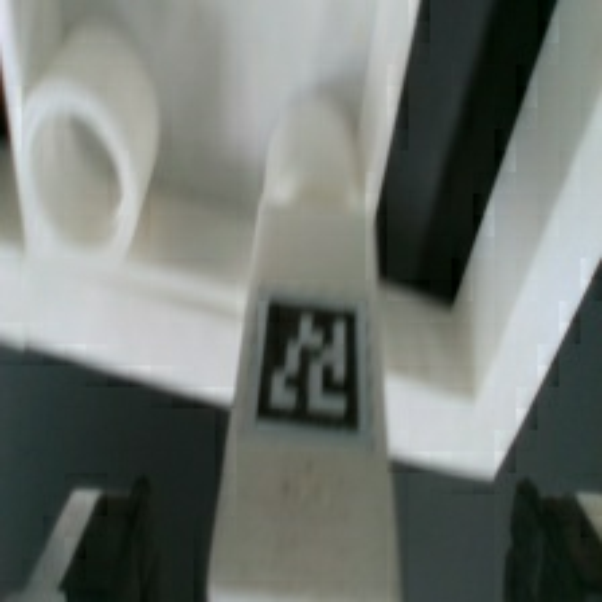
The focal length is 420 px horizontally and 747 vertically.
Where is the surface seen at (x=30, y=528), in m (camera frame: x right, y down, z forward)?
(-0.145, 0.069, 0.224)

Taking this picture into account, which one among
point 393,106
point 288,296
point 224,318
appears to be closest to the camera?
point 288,296

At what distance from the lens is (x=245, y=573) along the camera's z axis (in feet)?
0.21

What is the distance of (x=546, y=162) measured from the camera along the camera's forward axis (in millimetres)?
128

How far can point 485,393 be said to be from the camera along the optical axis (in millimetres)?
150

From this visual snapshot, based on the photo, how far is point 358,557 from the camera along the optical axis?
0.07 metres

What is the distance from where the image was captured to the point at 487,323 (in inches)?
5.91

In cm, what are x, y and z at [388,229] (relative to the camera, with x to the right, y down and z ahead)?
(3.1, -1.4, 16.1)

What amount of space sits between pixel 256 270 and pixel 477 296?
9.7 cm

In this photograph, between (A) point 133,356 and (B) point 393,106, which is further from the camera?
(A) point 133,356

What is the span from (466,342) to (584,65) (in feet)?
0.21

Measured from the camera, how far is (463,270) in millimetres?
168

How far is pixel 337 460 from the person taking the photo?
75 mm

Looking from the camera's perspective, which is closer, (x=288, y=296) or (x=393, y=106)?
(x=288, y=296)

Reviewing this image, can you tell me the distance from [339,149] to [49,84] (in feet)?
0.26

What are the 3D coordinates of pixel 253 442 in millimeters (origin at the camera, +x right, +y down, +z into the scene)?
(-9, 15, 76)

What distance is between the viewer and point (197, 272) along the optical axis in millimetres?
133

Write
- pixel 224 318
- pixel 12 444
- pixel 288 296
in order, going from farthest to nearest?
pixel 12 444, pixel 224 318, pixel 288 296

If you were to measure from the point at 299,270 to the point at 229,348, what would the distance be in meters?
0.05

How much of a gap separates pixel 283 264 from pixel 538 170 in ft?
0.28

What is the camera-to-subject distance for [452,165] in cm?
15.1

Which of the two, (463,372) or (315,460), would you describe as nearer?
(315,460)

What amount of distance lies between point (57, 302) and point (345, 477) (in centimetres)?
10.6
